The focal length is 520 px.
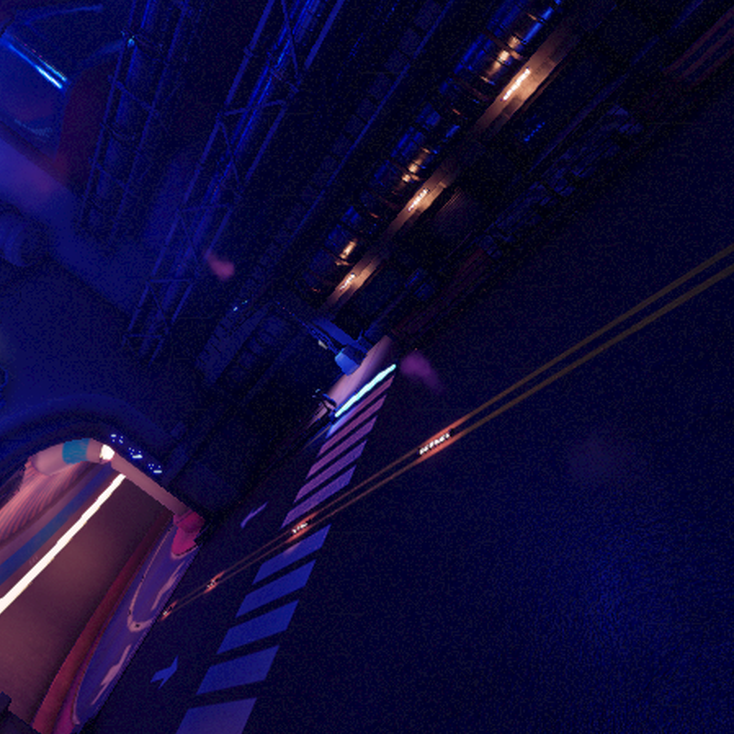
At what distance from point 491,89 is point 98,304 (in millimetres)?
24596

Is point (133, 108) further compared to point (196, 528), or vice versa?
point (196, 528)

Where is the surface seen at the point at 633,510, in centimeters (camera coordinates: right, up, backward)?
(291, -155, -644)

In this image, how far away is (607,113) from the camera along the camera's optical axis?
13366 millimetres

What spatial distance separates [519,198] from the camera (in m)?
15.5

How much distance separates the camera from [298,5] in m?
15.6

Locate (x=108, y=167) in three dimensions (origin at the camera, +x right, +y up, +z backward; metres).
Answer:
(-13.69, 10.57, -25.35)

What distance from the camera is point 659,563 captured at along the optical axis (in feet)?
19.0

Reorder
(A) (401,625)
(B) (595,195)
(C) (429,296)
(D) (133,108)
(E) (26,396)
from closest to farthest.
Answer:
(A) (401,625) < (B) (595,195) < (C) (429,296) < (D) (133,108) < (E) (26,396)

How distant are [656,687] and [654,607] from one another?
0.69m

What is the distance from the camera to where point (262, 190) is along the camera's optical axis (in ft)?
69.6

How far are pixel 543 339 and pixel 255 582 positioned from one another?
459 inches

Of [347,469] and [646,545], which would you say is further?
[347,469]

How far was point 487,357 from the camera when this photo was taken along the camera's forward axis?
12.8 m

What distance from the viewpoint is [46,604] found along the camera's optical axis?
1813 inches

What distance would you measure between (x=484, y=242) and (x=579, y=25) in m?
6.49

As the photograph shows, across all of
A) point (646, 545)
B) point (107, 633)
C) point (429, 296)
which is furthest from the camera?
point (107, 633)

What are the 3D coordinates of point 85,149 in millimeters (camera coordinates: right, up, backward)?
(-16234, 12549, -27357)

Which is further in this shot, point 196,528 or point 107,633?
point 107,633

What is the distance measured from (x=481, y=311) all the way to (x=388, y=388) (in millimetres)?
4654

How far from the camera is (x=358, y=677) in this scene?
886cm

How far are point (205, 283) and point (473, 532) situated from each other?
20793 millimetres

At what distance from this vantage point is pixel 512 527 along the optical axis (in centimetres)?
804
